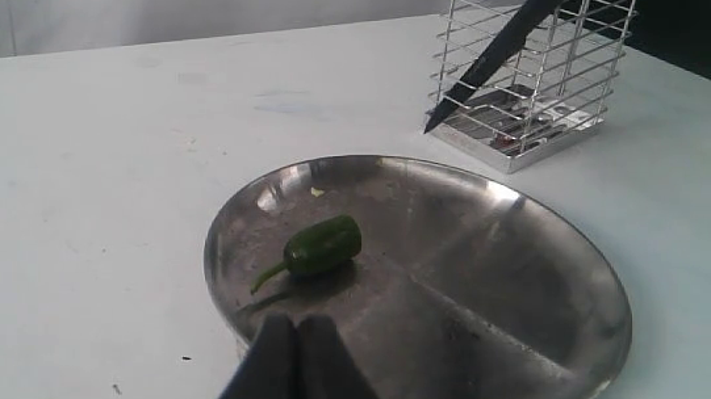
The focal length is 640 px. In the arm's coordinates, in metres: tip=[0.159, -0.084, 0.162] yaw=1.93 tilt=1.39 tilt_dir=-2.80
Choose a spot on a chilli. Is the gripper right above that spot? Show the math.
Chilli: pixel (323, 246)
Spot straight below the gripper: below the picture
Error right in the picture ≈ 0.035 m
Error up in the picture ≈ 0.232 m
Picture right, in the arm's axes = (cos(yaw), sin(yaw)) = (cos(1.93), sin(1.93)) = (-0.352, 0.936)
Picture up, in the arm's axes = (-sin(yaw), cos(yaw)) = (-0.936, -0.352)
Move = error right × picture right + error up × picture up = 0.035 × (-0.352, 0.936) + 0.232 × (-0.936, -0.352) = (-0.229, -0.049) m
New position = tip + move = (0.159, -0.084) + (-0.229, -0.049) = (-0.070, -0.133) m
Distance to move = √((-0.229)² + (-0.049)²) = 0.234 m
Lined up (within 0.02 m)? 0.234 ≥ 0.02, so no
